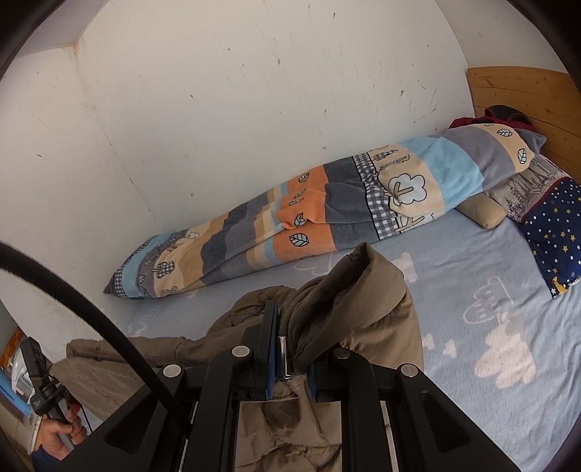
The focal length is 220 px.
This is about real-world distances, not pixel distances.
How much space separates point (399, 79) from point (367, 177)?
55.8 cm

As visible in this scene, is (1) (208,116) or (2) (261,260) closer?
(2) (261,260)

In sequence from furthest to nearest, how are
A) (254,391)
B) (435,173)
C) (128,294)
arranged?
(128,294), (435,173), (254,391)

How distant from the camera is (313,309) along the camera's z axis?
9.7 centimetres

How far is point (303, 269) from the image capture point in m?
0.625

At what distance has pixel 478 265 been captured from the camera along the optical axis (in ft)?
1.140

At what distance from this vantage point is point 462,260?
383mm

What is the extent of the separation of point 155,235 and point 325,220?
1066 millimetres

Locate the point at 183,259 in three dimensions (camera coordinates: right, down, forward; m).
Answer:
(-0.393, 0.031, 0.787)

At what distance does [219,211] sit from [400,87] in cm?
108.3

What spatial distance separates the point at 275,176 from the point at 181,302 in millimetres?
684

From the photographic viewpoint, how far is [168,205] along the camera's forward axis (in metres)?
1.170

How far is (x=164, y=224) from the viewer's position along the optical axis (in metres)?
1.256

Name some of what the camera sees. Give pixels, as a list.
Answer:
- starry navy pillow [556,232]
- beige pillow [483,211]
- wooden headboard [527,91]

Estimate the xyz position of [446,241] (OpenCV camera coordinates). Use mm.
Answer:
(393, -24, 450)

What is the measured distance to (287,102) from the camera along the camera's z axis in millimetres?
793

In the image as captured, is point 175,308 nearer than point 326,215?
No

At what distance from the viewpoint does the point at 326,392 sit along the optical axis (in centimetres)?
6.5
